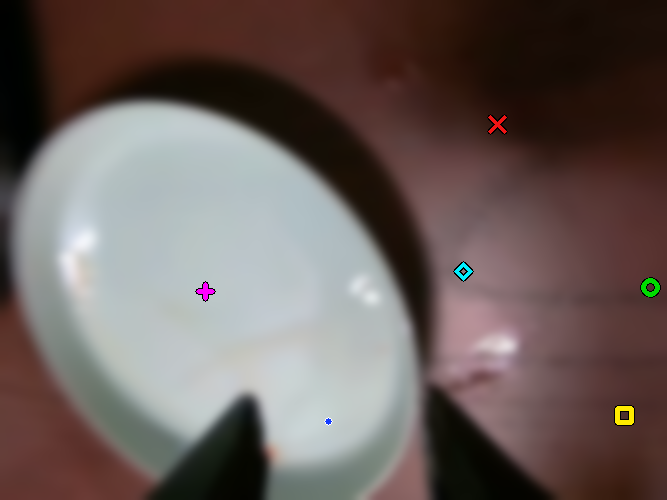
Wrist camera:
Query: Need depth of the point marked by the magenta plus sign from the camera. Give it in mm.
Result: 197 mm
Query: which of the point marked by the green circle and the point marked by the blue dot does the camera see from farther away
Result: The point marked by the blue dot
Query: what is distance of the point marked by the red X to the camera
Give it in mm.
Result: 138 mm
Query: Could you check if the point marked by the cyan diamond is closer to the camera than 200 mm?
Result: Yes
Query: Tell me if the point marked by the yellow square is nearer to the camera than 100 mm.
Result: No
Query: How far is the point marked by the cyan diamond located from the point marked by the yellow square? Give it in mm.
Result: 70 mm
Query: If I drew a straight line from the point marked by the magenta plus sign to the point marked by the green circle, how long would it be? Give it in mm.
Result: 155 mm
